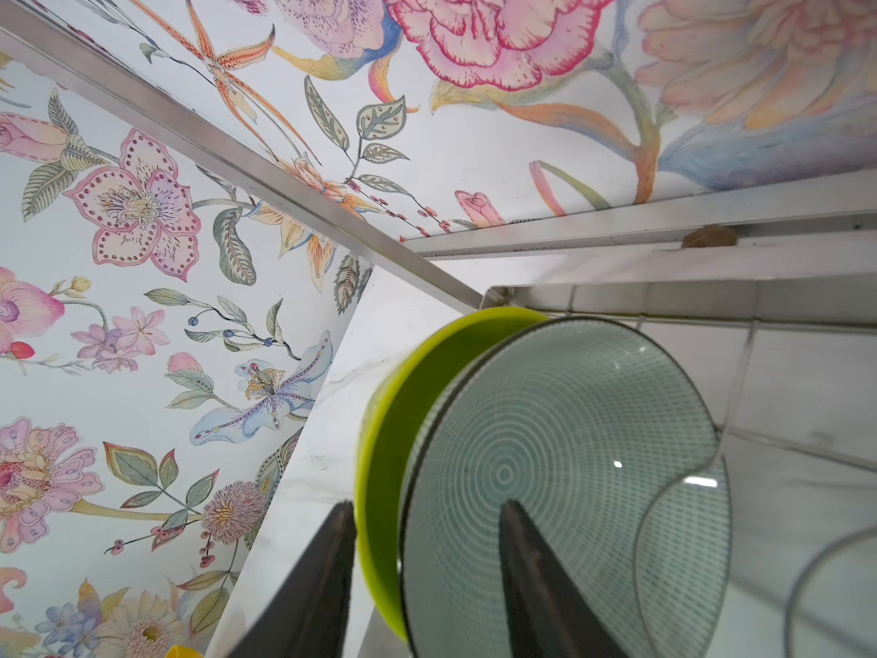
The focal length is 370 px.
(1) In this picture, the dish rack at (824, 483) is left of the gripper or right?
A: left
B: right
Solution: B
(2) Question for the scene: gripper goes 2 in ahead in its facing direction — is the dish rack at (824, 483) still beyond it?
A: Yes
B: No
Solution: B
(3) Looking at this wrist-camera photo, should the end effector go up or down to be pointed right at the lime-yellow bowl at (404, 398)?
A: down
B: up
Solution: B
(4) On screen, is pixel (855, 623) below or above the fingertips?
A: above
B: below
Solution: B
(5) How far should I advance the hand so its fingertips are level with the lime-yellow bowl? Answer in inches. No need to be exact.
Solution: 1 in
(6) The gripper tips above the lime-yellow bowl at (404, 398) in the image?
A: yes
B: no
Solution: B
